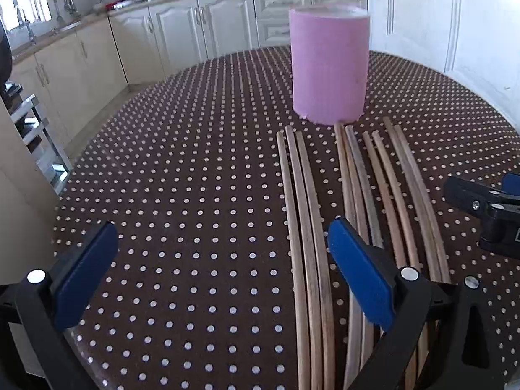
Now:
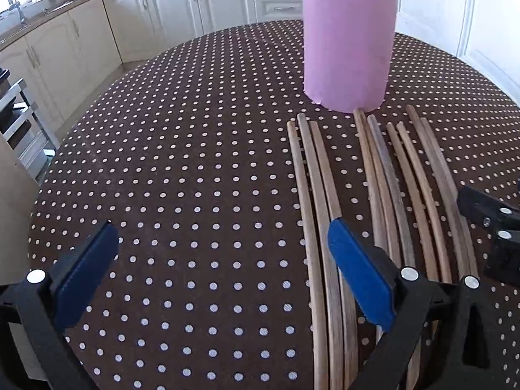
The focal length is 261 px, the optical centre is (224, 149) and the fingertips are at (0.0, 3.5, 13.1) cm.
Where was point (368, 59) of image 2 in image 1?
[346, 80]
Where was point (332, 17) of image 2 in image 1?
[315, 46]
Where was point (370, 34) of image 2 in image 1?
[347, 58]
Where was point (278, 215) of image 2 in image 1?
[268, 216]
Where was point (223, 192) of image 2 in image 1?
[222, 197]
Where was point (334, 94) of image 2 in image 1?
[318, 110]
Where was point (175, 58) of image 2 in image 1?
[182, 82]
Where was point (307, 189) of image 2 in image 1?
[291, 188]
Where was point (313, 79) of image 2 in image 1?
[300, 97]
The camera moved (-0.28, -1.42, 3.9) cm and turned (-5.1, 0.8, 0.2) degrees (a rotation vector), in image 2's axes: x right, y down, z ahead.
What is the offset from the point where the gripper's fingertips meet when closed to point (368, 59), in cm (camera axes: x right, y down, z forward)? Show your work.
Same point in image 1: (346, 80)
Lens distortion: too large to triangulate
Depth by eye ≈ 16.4 cm
Right of the camera ≈ 10.7 cm
Down from the camera ≈ -6.6 cm
From the fingertips = (right, down, depth) - fingertips = (10.7, -6.6, 16.4) - (0.0, 3.5, 13.1) = (10.7, -10.1, 3.3) cm
Between the fingers? no
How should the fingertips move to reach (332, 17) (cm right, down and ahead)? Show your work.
Same point in image 1: (315, 46)
Lens distortion: too large to triangulate
Depth by eye ≈ 15.3 cm
Right of the camera ≈ 7.5 cm
Down from the camera ≈ -9.1 cm
From the fingertips = (right, down, depth) - fingertips = (7.5, -9.1, 15.3) - (0.0, 3.5, 13.1) = (7.5, -12.6, 2.2) cm
Between the fingers? no
